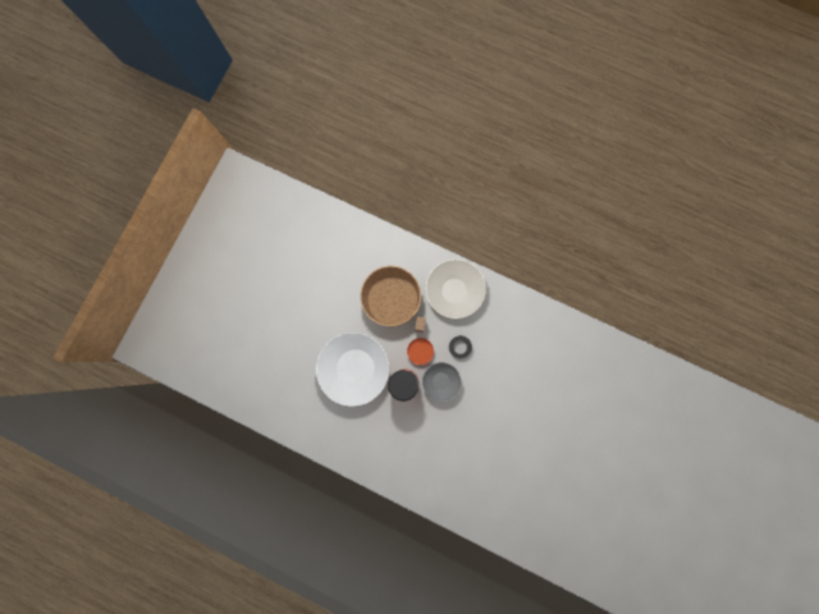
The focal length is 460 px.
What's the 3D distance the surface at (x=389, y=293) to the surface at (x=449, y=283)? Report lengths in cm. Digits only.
14.6
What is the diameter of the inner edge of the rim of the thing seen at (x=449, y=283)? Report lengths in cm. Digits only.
13.4
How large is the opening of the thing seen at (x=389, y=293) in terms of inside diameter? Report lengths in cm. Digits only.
13.1
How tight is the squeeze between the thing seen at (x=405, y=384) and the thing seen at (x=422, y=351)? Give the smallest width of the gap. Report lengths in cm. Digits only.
1.8
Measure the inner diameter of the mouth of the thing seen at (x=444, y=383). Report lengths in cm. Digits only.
8.6
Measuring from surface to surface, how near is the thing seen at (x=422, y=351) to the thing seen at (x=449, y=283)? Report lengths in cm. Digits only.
6.9
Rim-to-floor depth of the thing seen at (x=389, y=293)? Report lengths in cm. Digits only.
7.7
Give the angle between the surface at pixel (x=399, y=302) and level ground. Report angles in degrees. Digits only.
0
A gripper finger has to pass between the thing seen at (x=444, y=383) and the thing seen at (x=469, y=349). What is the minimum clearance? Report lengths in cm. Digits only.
2.3
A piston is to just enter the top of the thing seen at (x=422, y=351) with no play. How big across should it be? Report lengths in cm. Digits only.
6.1
